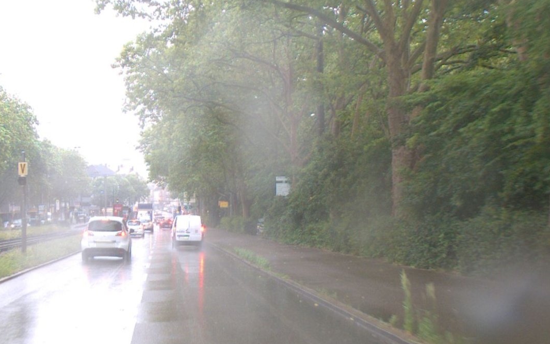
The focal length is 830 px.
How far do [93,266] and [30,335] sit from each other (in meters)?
3.92

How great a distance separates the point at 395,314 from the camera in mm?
12071

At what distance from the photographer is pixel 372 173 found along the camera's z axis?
31.7m

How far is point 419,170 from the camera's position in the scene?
2389 centimetres

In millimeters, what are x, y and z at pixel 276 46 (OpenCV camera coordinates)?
(50, -6691, 47301)

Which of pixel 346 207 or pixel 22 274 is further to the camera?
pixel 346 207

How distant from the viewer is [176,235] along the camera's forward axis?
4408cm

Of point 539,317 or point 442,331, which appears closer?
point 442,331

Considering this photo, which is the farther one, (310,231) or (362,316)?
(310,231)

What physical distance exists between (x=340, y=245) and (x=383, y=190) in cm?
554

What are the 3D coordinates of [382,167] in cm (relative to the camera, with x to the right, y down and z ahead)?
(390, -14, 3111)

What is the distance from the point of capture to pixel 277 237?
53.6m

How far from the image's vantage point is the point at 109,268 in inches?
1190

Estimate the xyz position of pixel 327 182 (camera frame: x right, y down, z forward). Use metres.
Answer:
(2.16, 0.43, 34.92)

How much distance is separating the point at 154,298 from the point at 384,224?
13904mm

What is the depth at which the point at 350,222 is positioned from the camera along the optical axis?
3371cm

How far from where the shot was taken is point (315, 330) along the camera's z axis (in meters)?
11.9

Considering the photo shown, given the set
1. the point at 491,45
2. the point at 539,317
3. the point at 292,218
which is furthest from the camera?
the point at 292,218

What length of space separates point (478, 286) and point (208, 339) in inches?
325

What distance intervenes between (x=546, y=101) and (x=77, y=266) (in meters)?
17.3

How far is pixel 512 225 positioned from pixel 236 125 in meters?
41.1

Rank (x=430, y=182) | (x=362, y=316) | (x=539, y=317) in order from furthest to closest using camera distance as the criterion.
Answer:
(x=430, y=182)
(x=362, y=316)
(x=539, y=317)

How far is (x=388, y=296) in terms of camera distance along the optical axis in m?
15.7
